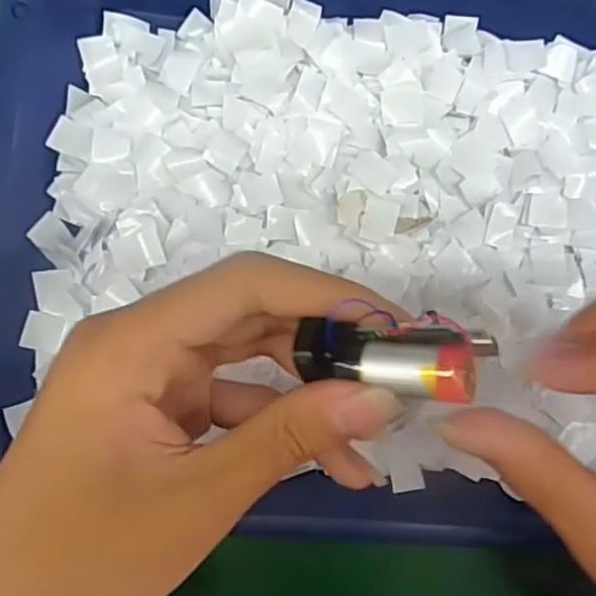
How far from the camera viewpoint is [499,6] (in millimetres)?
275

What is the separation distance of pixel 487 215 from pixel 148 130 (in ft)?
0.501

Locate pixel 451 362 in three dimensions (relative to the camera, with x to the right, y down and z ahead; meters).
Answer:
(0.040, 0.016, 0.156)

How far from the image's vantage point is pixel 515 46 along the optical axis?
28.6cm

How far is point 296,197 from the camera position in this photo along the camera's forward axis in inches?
11.02

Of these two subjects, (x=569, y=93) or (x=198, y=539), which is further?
(x=569, y=93)

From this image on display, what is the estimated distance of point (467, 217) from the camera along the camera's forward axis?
0.914ft

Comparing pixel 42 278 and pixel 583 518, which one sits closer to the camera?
pixel 583 518

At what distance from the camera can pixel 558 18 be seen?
27.8 centimetres

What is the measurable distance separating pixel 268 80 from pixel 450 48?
8.7 centimetres

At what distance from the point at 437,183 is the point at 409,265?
0.040 meters

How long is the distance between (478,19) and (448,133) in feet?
0.173

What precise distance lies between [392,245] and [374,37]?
0.321 ft

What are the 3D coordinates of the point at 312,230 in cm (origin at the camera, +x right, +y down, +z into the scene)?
(0.8, -3.0, 27.9)

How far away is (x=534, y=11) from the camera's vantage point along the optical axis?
10.88 inches

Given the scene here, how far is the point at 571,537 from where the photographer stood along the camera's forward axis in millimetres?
160

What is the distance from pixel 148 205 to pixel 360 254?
0.093 meters

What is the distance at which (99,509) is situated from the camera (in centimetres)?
16.1

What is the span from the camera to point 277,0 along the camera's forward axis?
28.5 centimetres

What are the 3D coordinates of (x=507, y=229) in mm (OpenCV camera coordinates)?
(97, -32, 278)

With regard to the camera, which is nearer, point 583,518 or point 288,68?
point 583,518
